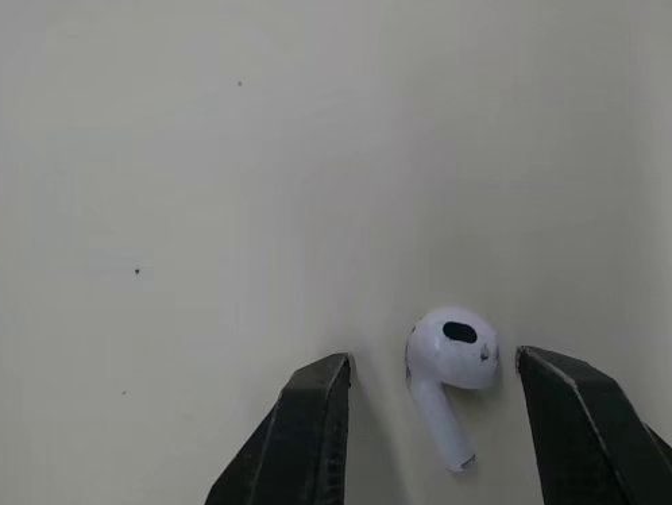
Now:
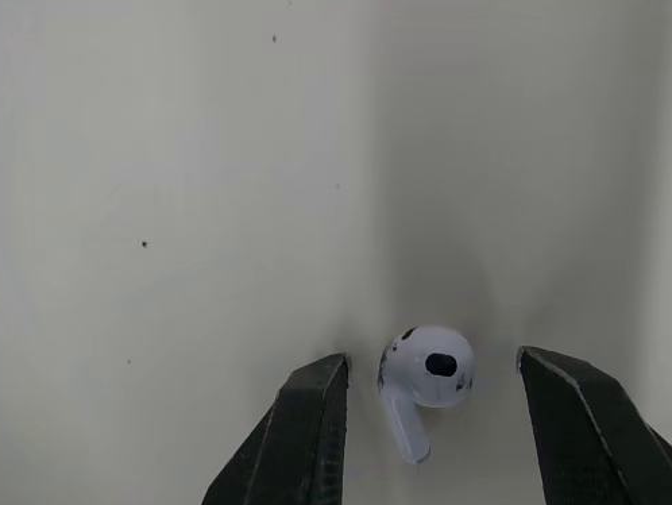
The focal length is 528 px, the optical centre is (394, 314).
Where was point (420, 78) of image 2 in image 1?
[352, 44]
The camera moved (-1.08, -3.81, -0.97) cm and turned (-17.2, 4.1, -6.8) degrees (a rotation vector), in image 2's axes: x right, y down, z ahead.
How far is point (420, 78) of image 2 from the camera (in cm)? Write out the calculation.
In image 1: (352, 44)
Lens distortion: small
With the camera's turn undone = (352, 44) rotated by (17.2, -4.1, 6.8) degrees = (350, -211)
Shift in y = -211 − 78 = -289 px
Pixels from centre = -211 − 314 = -525 px
Depth = (focal length × move down − pixels from centre × move ahead) / shift = (528 × (-3.81) − (-525) × (-0.97)) / (-289) = (-2011.68 − 509.25) / (-289) = -2520.93 / (-289) = 8.7 cm
